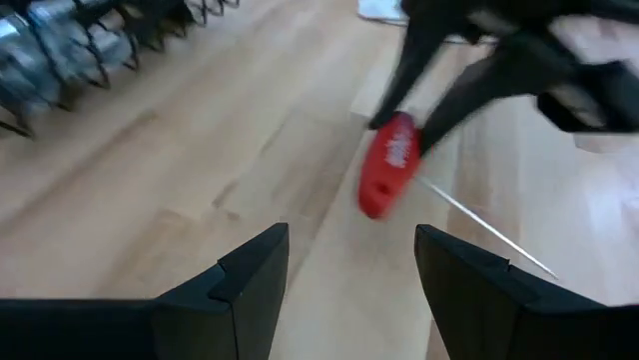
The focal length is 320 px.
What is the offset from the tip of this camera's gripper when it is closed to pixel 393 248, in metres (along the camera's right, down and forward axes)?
(0.029, 0.017, 0.070)

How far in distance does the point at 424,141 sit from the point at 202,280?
0.131 m

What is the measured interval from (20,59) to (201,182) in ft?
0.447

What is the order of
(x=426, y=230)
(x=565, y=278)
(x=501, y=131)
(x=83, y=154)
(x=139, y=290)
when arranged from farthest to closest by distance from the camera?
(x=501, y=131), (x=83, y=154), (x=565, y=278), (x=139, y=290), (x=426, y=230)

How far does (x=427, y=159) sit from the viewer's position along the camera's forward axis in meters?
0.228

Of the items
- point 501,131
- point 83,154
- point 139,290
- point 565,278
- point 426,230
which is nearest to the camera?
point 426,230

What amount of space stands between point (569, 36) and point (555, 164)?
26.2 centimetres

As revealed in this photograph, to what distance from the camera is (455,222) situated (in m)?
0.195

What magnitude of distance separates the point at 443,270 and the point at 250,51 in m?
0.272

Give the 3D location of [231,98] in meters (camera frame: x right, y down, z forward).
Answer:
(-0.071, -0.065, 0.248)

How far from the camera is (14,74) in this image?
0.191 metres

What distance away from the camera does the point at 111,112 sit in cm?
22.5

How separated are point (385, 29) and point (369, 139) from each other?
182mm

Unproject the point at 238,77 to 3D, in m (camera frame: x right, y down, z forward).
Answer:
(-0.070, -0.087, 0.267)

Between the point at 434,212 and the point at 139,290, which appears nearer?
the point at 139,290

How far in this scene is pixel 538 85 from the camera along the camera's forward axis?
0.484 feet

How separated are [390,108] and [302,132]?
8.5 centimetres

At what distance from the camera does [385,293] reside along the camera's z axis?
0.162m

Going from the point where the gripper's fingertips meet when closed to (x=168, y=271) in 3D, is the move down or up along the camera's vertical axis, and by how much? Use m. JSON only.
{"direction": "down", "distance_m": 0.024}

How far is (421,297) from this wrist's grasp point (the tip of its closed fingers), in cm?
7.7

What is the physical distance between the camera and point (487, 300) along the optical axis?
6.6cm

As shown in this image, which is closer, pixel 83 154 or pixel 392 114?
pixel 392 114

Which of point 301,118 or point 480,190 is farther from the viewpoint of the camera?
point 301,118

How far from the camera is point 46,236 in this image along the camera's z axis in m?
0.162

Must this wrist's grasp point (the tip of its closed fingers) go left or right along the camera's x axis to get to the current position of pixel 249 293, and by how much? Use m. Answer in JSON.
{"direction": "left", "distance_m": 0.025}

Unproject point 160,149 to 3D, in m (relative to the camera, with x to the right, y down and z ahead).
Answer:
(-0.105, -0.022, 0.208)

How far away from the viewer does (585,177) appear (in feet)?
0.767
